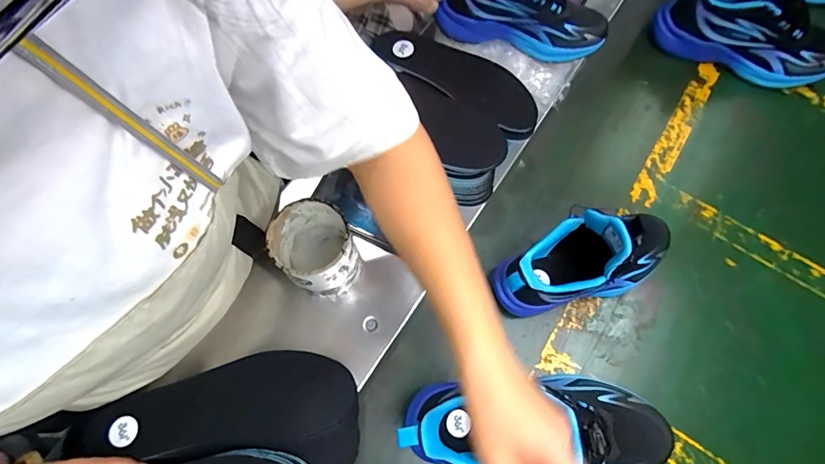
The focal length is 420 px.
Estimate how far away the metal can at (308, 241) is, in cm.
46.4
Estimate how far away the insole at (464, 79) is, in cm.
53.0
